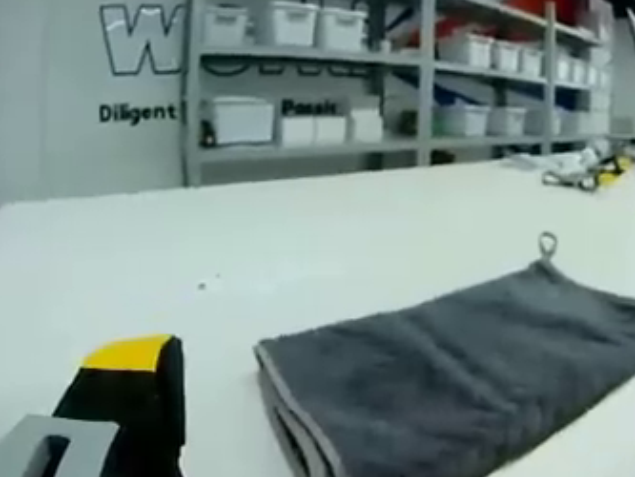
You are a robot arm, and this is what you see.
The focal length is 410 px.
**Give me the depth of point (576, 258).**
Its depth is about 49.8 cm.

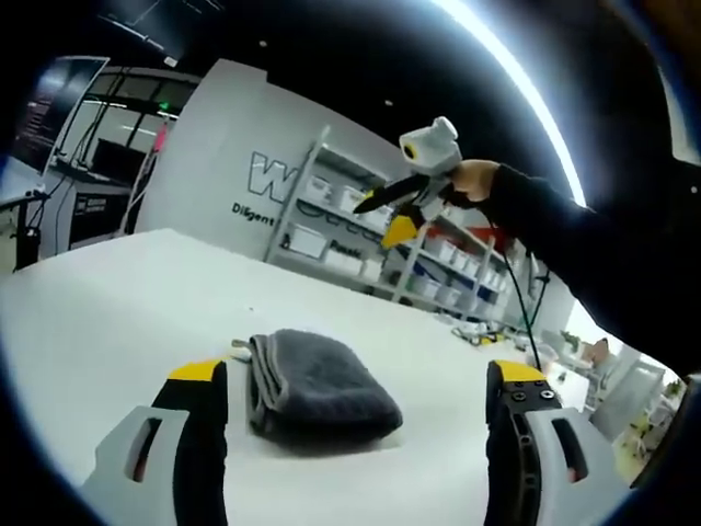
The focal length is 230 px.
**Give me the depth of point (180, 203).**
Its depth is about 202.0 cm.

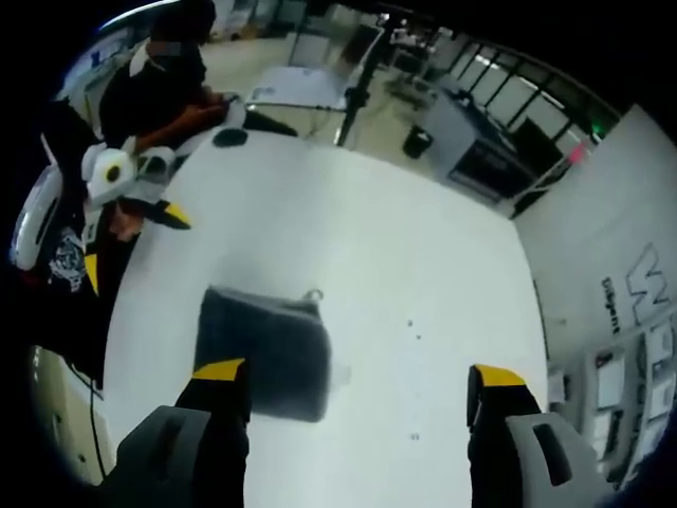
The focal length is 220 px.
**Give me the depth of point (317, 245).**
Its depth is about 43.1 cm.

